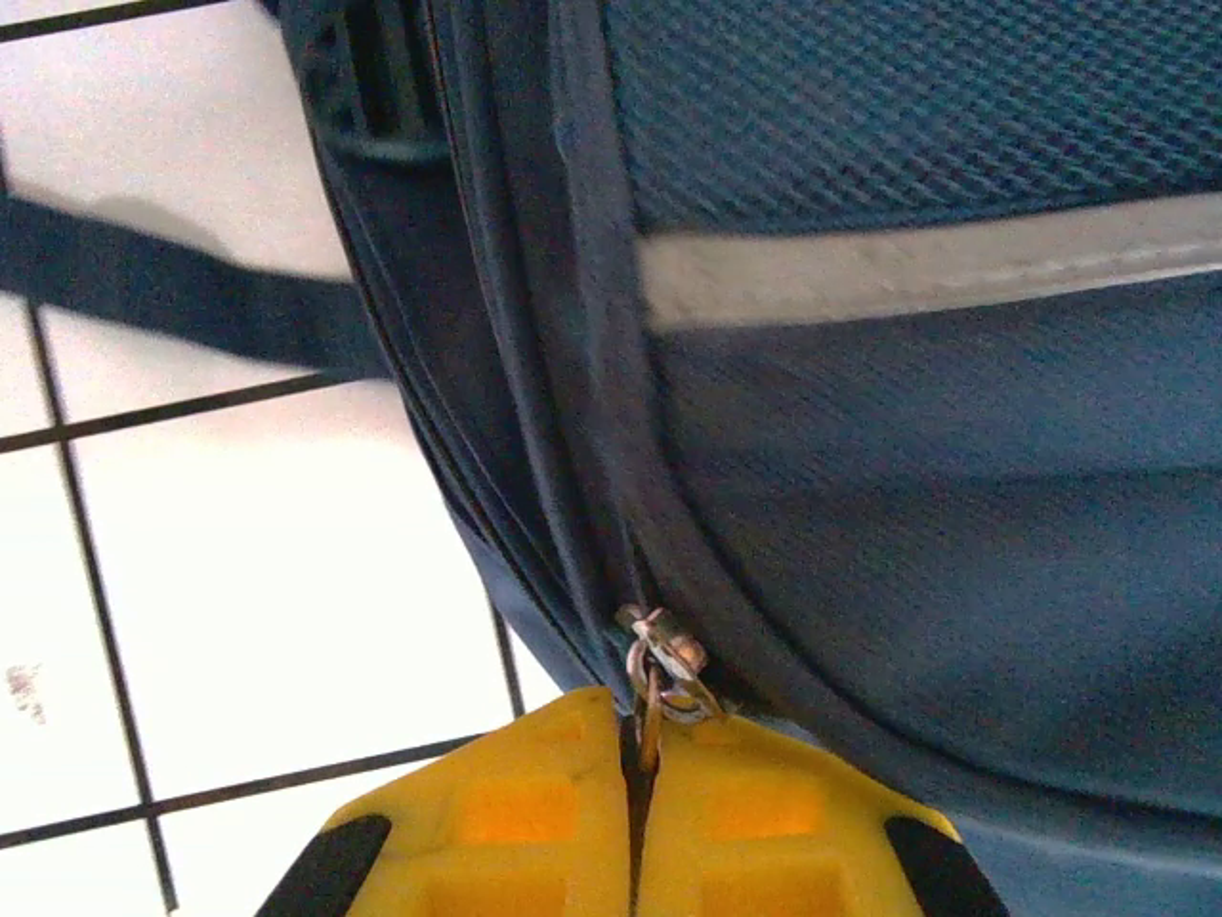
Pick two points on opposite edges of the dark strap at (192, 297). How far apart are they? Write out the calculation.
Actual span ~ 2.3 cm
Edges: (182, 340), (204, 253)
Span in the image = sqrt((204 - 182)**2 + (340 - 253)**2) = 90 px
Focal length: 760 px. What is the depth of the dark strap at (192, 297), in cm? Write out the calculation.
Depth = focal length * actual span / span in the image = 760 * 2.3 / 90 = 19.4 cm
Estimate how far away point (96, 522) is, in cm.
19.2
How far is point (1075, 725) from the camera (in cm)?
7.9
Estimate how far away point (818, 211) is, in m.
0.073
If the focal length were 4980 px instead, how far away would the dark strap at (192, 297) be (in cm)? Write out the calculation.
Depth = focal length * actual span / span in the image = 4980 * 2.3 / 90 = 127.3 cm
